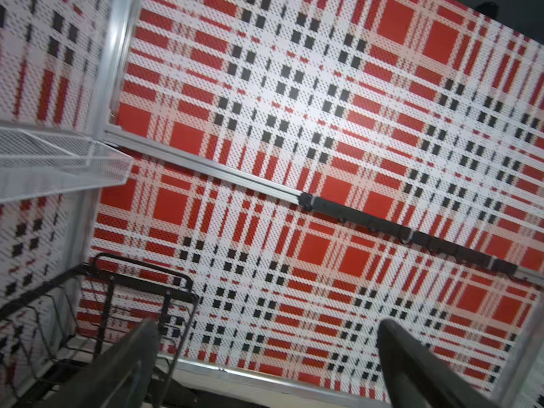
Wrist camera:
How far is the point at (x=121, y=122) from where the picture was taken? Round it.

48 cm.

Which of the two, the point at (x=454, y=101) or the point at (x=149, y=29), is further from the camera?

The point at (x=454, y=101).

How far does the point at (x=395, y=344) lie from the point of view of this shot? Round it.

8 cm.

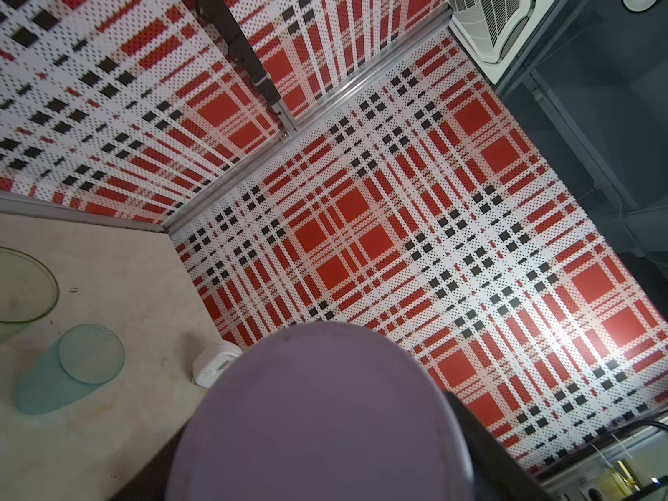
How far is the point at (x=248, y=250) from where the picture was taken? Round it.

81 cm.

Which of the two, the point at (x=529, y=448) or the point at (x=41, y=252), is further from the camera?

The point at (x=529, y=448).

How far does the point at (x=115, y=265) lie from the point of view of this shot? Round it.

57 cm.

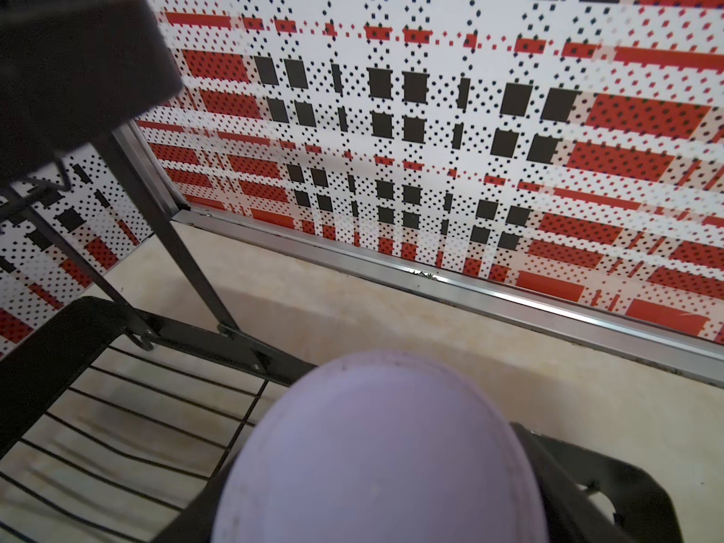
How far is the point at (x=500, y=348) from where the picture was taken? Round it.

28 cm.

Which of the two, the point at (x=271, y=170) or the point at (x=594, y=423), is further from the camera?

The point at (x=271, y=170).

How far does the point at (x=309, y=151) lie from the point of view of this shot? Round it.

34 cm.

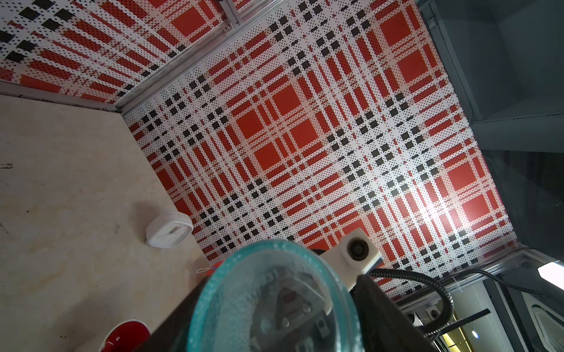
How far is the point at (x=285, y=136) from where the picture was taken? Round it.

66 cm.

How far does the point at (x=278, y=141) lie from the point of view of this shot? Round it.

66 cm.

